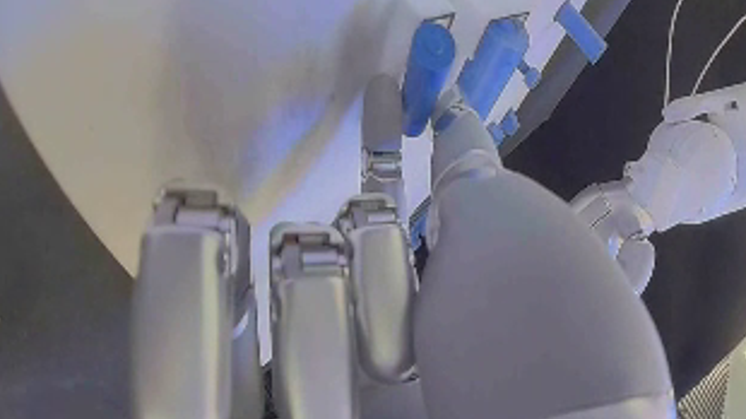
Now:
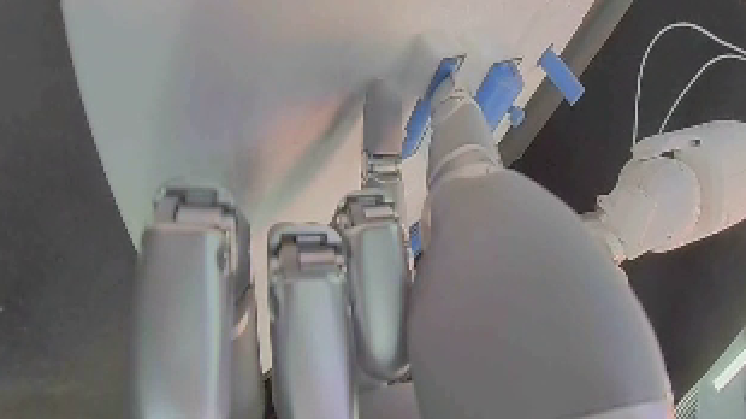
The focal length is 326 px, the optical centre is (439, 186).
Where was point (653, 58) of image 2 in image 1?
[685, 12]
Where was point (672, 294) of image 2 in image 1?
[705, 266]
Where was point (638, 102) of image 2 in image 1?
[670, 60]
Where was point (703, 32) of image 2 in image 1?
out of view
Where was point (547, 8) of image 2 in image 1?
out of view
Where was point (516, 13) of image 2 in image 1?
out of view
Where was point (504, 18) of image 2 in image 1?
out of view
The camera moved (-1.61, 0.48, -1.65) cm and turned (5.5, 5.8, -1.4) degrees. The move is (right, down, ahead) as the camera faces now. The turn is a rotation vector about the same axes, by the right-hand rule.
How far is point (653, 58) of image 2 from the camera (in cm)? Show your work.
Same point in image 1: (685, 12)
Lens distortion: too large to triangulate
Depth ≈ 60.9 cm
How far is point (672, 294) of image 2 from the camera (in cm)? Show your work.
Same point in image 1: (705, 266)
Lens distortion: too large to triangulate
Depth ≈ 82.6 cm
